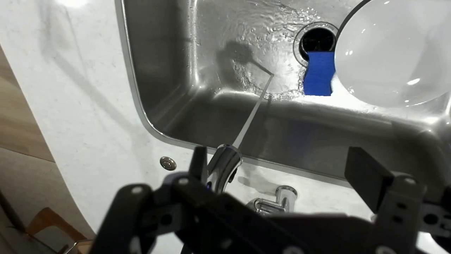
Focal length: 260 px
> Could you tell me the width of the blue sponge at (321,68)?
2.6 inches
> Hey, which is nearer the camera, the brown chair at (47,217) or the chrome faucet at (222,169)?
the chrome faucet
